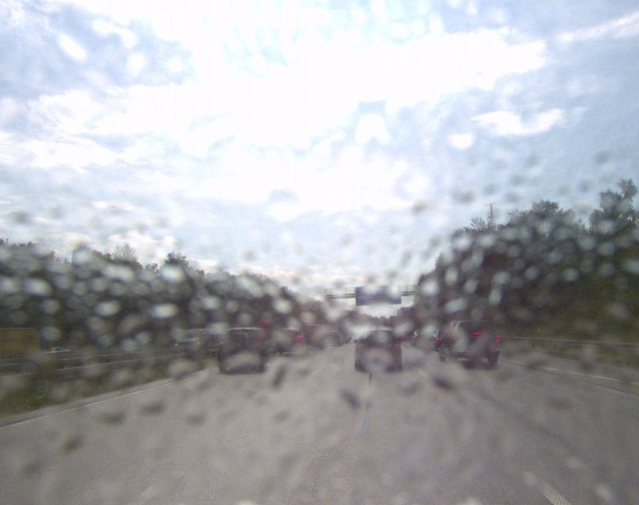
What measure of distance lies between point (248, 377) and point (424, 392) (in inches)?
305

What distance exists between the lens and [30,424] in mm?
9622

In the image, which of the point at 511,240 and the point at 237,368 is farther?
the point at 511,240

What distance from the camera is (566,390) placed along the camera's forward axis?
12214 mm

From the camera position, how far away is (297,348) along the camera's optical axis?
32840 millimetres

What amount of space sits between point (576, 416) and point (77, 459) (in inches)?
291

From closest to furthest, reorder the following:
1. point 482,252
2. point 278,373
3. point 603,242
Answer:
point 278,373 < point 603,242 < point 482,252

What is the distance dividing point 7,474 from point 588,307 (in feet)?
147

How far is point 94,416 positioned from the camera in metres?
10.5

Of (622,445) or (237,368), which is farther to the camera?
(237,368)

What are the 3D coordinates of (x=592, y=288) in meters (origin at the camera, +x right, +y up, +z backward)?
(24.77, -3.21, -48.66)

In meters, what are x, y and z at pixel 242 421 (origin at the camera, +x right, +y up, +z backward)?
(-1.23, -2.83, -9.42)

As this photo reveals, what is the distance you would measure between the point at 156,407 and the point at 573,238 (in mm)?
47552

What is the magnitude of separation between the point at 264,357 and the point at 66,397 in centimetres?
860

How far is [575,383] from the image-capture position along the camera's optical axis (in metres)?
13.8

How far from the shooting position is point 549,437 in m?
7.08

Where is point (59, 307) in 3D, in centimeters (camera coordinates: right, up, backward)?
(-2737, -619, -6357)

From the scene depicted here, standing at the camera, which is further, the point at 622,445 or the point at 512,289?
the point at 512,289

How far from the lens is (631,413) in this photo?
8793 mm

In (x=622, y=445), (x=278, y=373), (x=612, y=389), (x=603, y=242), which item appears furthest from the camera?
(x=603, y=242)

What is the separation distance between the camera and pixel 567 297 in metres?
48.4

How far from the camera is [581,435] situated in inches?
283

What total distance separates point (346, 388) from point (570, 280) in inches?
1697
